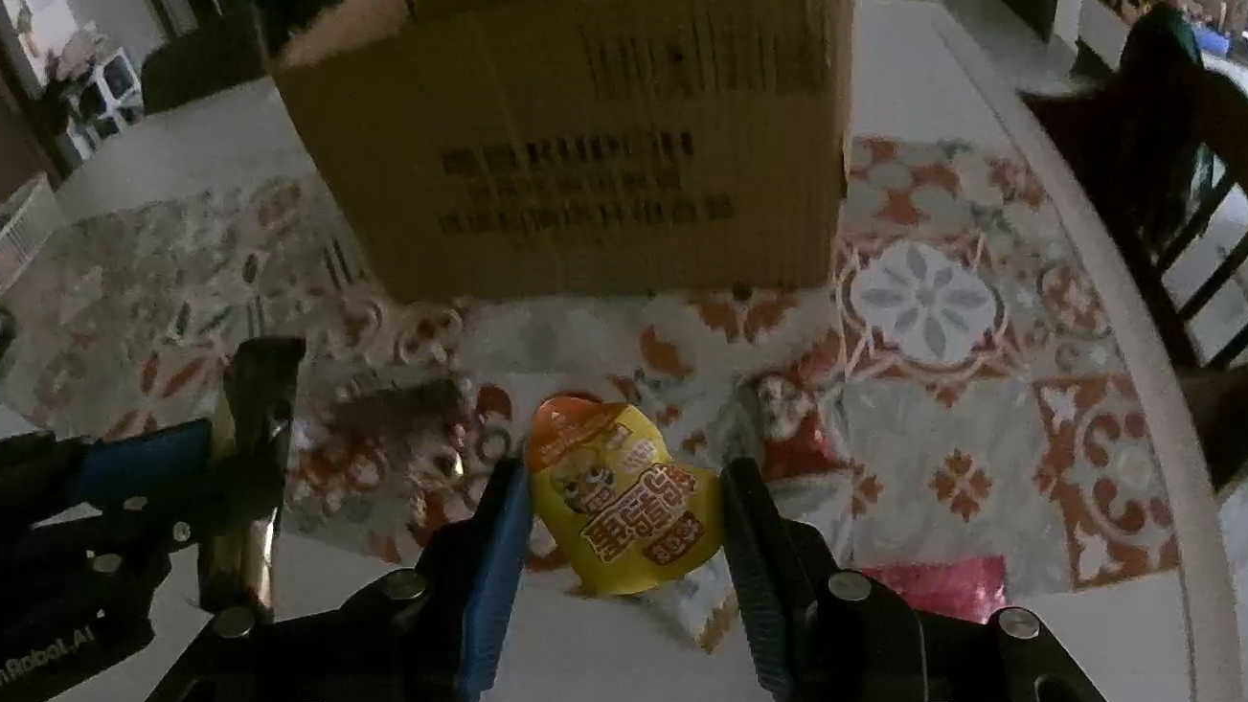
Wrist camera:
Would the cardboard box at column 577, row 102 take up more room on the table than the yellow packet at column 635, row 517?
yes
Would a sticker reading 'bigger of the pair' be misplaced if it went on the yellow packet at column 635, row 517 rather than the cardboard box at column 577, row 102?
yes
